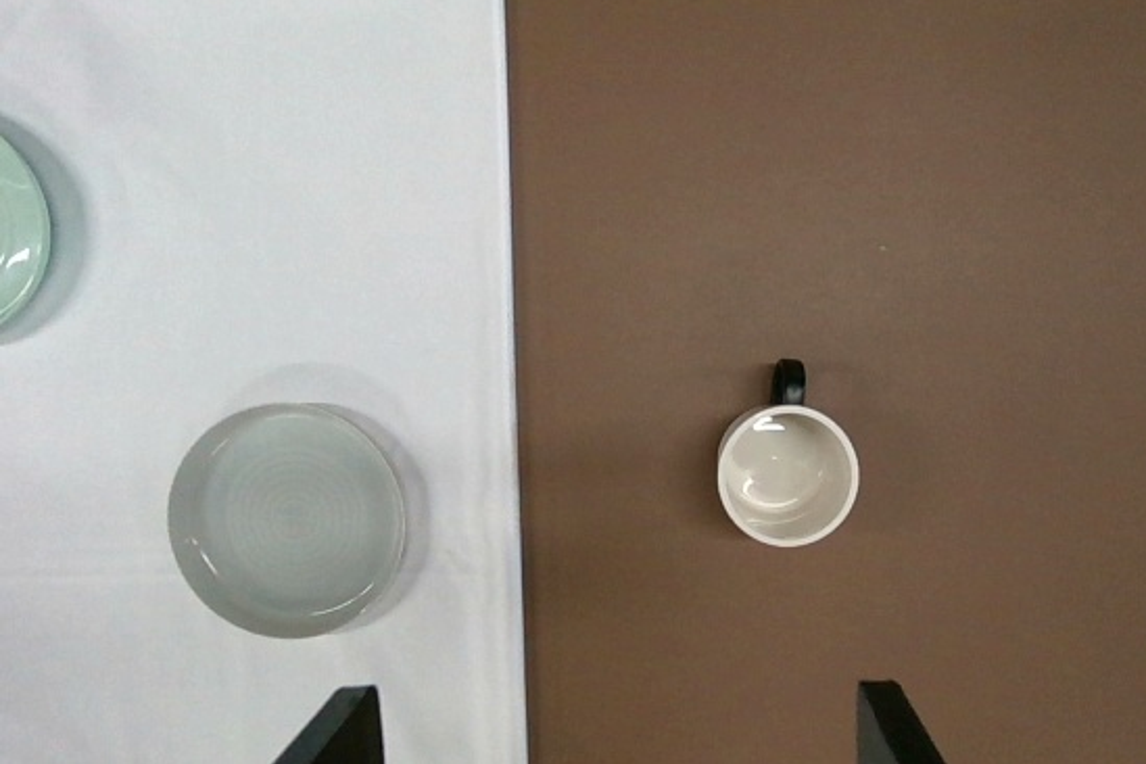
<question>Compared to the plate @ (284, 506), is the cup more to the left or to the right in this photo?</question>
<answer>Right.</answer>
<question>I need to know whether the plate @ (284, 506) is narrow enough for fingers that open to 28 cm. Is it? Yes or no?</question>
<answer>Yes.</answer>
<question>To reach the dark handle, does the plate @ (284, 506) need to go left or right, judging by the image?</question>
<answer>Right.</answer>
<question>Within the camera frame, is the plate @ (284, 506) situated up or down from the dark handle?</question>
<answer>Down.</answer>
